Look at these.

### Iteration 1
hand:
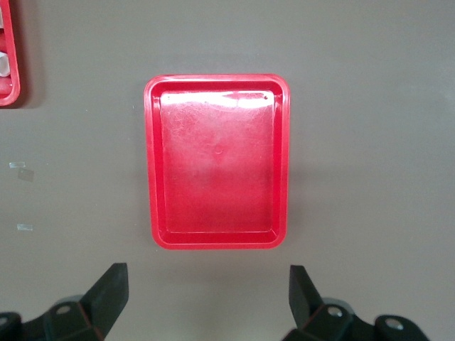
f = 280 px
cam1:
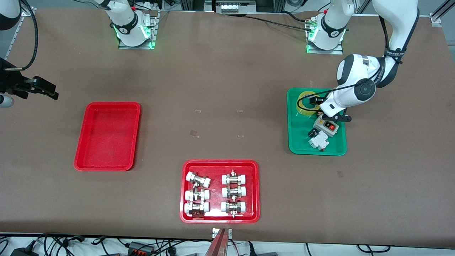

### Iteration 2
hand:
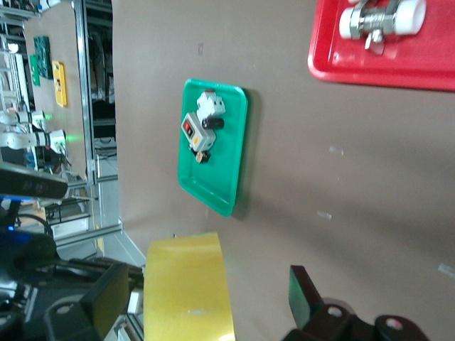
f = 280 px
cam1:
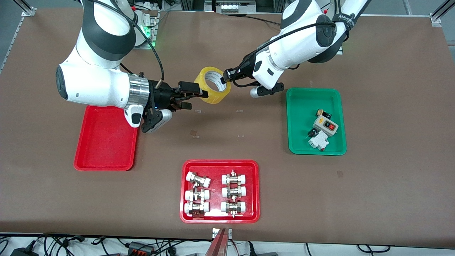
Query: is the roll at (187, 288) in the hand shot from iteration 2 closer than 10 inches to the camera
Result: yes
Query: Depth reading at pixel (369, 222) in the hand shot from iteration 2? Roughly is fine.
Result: 18 inches
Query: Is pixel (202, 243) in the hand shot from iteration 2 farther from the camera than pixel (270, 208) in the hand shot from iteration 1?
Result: no
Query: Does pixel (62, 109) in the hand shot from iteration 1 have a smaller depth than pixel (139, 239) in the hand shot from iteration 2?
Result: yes
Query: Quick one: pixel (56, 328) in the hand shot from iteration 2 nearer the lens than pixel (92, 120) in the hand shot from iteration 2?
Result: yes
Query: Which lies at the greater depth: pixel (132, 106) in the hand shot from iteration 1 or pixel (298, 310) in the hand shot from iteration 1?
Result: pixel (132, 106) in the hand shot from iteration 1
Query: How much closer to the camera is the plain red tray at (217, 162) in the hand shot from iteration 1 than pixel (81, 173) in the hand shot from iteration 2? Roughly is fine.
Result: 62 inches
